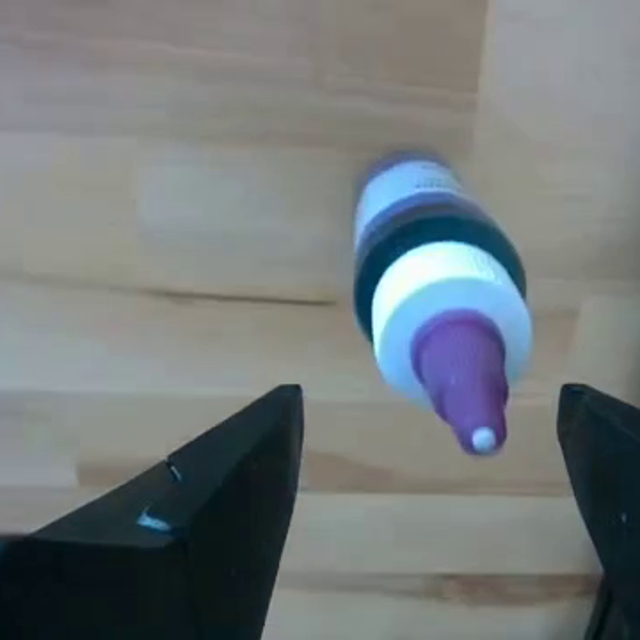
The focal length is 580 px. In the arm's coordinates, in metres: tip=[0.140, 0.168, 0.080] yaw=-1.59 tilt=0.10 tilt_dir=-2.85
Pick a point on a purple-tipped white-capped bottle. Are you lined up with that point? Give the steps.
Purple-tipped white-capped bottle: pixel (434, 306)
Spot straight below the gripper: (414, 252)
Offset right in the image ≈ -0.003 m
Offset up in the image ≈ 0.025 m (measured parallel to the ground, though from here the point appears below the landing spot)
Image right, in the arm's axes = (cos(yaw), sin(yaw)) = (cos(-1.59), sin(-1.59)) = (-0.019, -1.000)
Image up, in the arm's axes = (-sin(yaw), cos(yaw)) = (1.000, -0.019)
Move = offset right × image right + offset up × image up = -0.003 × (-0.019, -1.000) + 0.025 × (1.000, -0.019) = (0.025, 0.003) m
Goal = tip + move = (0.140, 0.168) + (0.025, 0.003) = (0.165, 0.171) m
Length of the move = √(0.025² + 0.003²) = 0.025 m
Lined up (within 0.02 m)? 0.025 ≥ 0.02, so no
